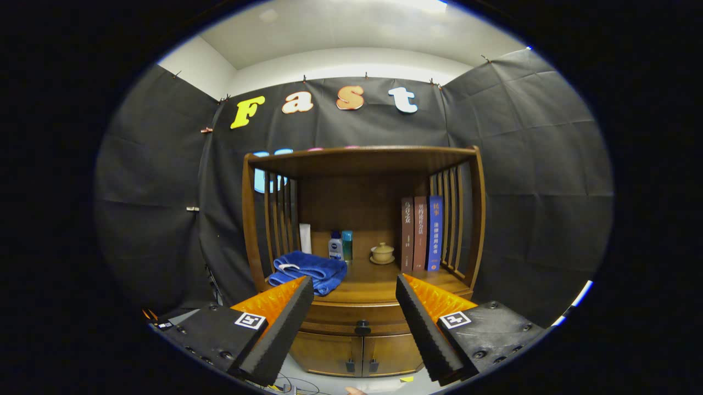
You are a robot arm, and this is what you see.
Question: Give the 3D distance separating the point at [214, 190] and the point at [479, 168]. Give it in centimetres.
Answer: Estimated: 147.5 centimetres.

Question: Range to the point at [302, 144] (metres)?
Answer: Roughly 1.053 metres from the viewpoint.

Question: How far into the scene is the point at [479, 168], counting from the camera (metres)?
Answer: I'd say 0.342 metres.

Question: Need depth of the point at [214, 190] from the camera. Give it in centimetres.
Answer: It's roughly 100.7 centimetres from the lens.

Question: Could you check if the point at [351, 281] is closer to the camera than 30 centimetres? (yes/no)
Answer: no

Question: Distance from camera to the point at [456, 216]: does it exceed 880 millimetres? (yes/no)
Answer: no

